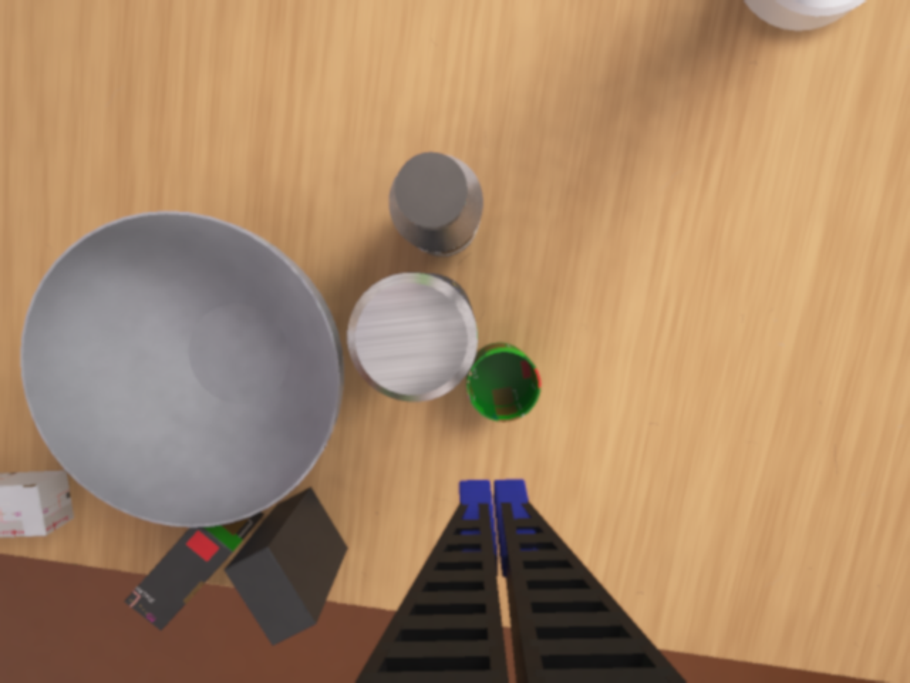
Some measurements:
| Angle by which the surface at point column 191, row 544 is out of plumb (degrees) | 90 |
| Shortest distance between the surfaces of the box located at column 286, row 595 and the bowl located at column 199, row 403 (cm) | 1.8 |
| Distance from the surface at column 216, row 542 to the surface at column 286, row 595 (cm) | 6.2 |
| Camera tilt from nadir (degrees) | 8 |
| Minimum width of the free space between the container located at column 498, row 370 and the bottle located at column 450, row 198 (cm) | 6.2 |
